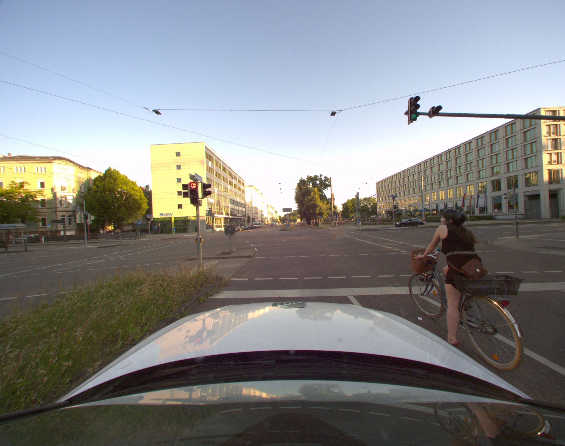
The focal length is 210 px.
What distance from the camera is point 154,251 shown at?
15206 mm

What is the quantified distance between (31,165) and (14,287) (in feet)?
191

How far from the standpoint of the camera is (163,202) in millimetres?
53652

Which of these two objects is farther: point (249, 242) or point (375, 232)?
point (375, 232)

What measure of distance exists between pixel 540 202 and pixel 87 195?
102 metres

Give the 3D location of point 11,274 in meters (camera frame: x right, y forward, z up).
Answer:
(-12.33, 9.49, -2.31)

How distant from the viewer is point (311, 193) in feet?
223

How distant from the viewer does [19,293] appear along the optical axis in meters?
6.06

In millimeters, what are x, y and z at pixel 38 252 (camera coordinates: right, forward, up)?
(-20940, 17878, -2611)

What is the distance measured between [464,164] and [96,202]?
3748 inches

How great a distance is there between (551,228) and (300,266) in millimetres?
24945

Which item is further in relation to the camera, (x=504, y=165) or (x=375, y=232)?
(x=504, y=165)

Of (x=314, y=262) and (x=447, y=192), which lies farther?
(x=447, y=192)

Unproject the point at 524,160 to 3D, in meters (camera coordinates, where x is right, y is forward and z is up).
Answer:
(53.27, 47.34, 13.45)

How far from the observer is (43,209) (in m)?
43.6

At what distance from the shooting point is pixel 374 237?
57.7ft

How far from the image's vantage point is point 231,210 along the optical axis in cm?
7709

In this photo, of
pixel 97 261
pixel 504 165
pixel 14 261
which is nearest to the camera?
pixel 97 261

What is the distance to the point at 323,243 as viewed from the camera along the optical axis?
1536 centimetres

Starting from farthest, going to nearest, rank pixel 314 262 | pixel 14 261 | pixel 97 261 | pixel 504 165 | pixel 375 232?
pixel 504 165 → pixel 375 232 → pixel 14 261 → pixel 97 261 → pixel 314 262

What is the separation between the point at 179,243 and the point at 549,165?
7012cm

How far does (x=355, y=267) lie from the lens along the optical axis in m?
7.18

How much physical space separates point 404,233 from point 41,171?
6742 cm
